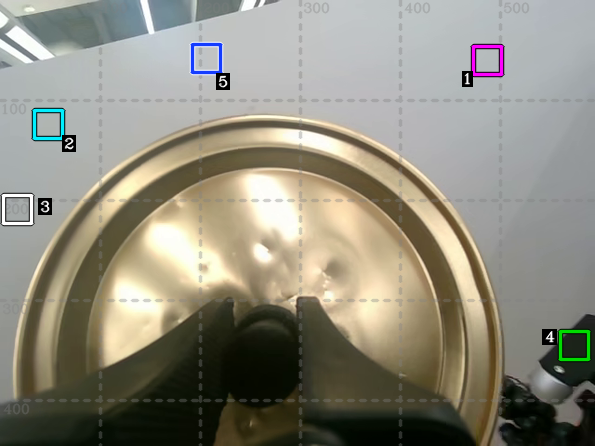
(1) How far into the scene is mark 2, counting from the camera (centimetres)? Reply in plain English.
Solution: 35.0 centimeters or so.
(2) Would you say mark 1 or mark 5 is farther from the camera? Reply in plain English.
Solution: Mark 1 sits farther back.
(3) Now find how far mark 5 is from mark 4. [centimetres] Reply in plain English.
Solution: It's about 42.8 centimeters.
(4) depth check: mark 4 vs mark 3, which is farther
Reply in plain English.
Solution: Mark 3 lies farther out.
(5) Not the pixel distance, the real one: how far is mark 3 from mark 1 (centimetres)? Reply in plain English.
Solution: Around 56.4 centimeters.
